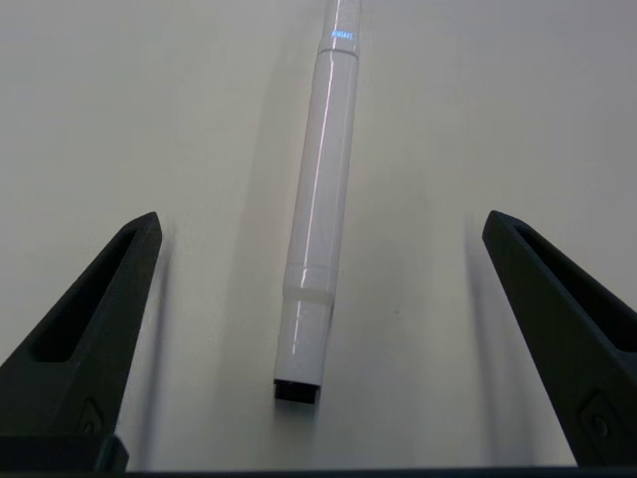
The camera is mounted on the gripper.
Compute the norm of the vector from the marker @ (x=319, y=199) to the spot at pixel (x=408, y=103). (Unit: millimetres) around 59 millimetres
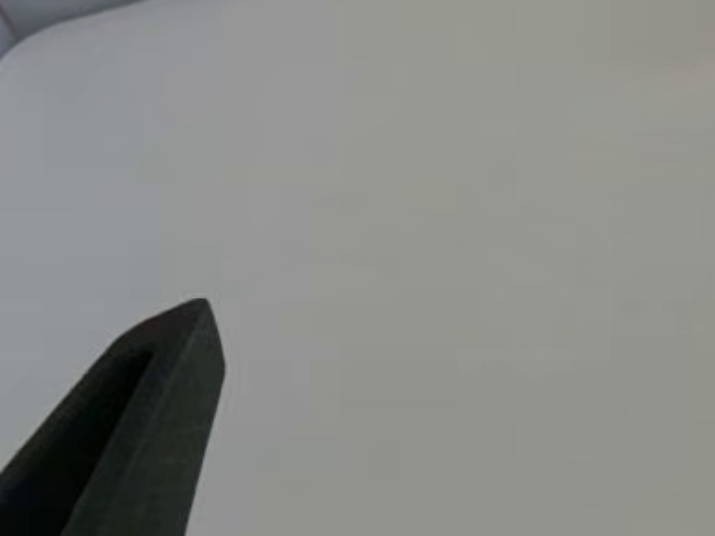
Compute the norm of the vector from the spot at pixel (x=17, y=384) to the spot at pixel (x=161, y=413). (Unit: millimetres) around 357 millimetres
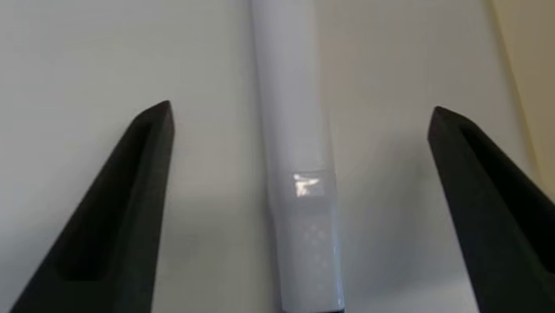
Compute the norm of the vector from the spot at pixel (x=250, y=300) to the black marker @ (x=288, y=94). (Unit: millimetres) around 55 millimetres
